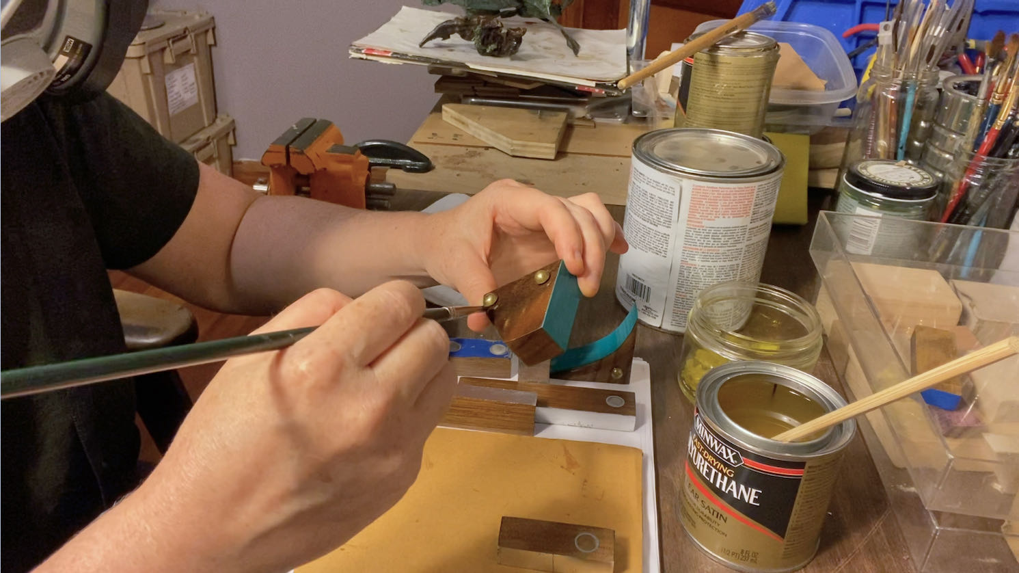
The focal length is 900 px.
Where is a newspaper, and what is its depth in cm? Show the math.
Pixel: (523, 63)
Edges: (354, 43), (625, 61)
Apparent size = sqrt((625 - 354)**2 + (61 - 43)**2) = 272 px
Real size ~ 28.9 cm
Depth = focal length * real size / apparent size = 900 * 28.9 / 272 = 95.6 cm
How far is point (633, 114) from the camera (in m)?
0.96
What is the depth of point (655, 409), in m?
0.55
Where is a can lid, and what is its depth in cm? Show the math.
Pixel: (708, 152)
Edges: (634, 145), (784, 160)
Apparent size = sqrt((784 - 634)**2 + (160 - 145)**2) = 151 px
Real size ~ 10.0 cm
Depth = focal length * real size / apparent size = 900 * 10.0 / 151 = 59.6 cm
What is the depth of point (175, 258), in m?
0.68
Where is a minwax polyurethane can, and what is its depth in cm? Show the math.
Pixel: (761, 470)
Edges: (752, 570), (768, 364)
Apparent size = sqrt((768 - 752)**2 + (570 - 364)**2) = 207 px
Real size ~ 10.2 cm
Depth = focal length * real size / apparent size = 900 * 10.2 / 207 = 44.3 cm
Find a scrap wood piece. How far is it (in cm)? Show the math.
Pixel: (574, 404)
Edges: (460, 381), (635, 416)
Apparent size = sqrt((635 - 460)**2 + (416 - 381)**2) = 178 px
Real size ~ 10.6 cm
Depth = focal length * real size / apparent size = 900 * 10.6 / 178 = 53.6 cm
